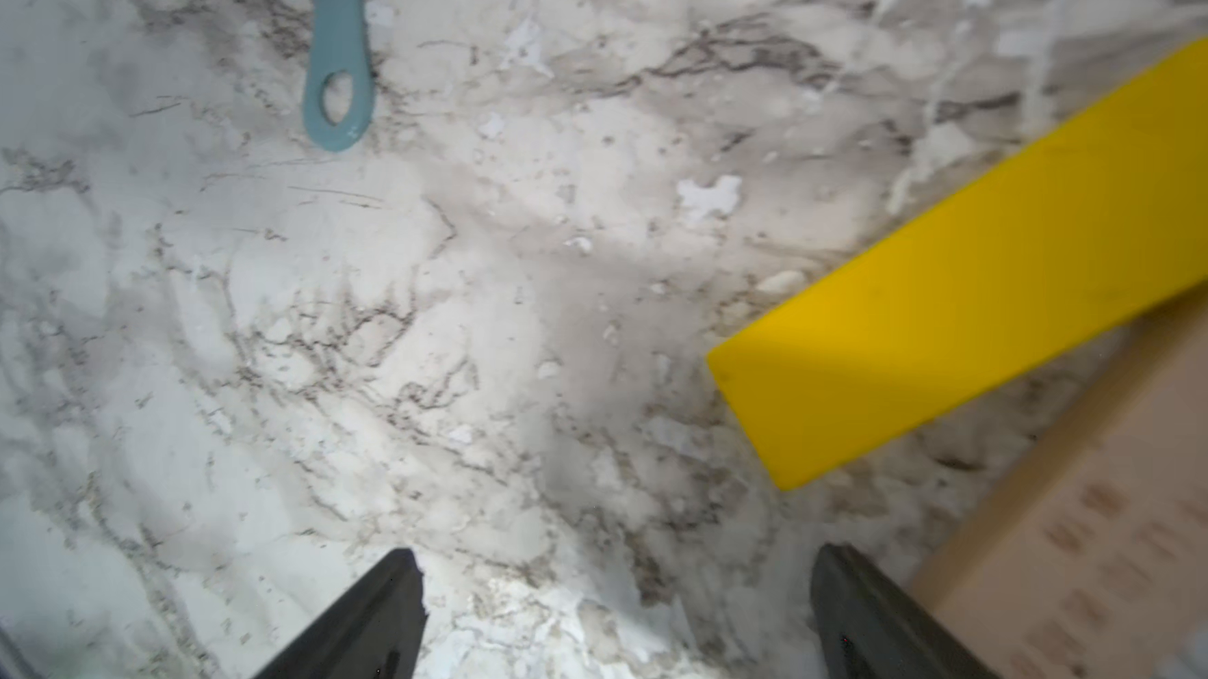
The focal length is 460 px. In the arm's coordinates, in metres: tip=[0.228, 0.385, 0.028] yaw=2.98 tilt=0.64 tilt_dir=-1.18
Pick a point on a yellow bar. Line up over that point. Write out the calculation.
Yellow bar: at (1118, 212)
Going straight down, the gripper lands at: (642, 540)
Gap right in the picture ≈ 0.084 m
Gap up in the picture ≈ 0.065 m
Picture right, in the arm's axes = (cos(yaw), sin(yaw)) = (cos(2.98), sin(2.98)) = (-0.987, 0.161)
Picture up, in the arm's axes = (-sin(yaw), cos(yaw)) = (-0.161, -0.987)
Move = gap right * picture right + gap up * picture up = 0.084 * (-0.987, 0.161) + 0.065 * (-0.161, -0.987) = (-0.093, -0.051) m
Goal = tip + move = (0.228, 0.385) + (-0.093, -0.051) = (0.135, 0.334) m
Distance to move = sqrt((-0.093)^2 + (-0.051)^2) = 0.106 m
Lined up before moving (within 0.02 m)? 0.106 >= 0.02, so no
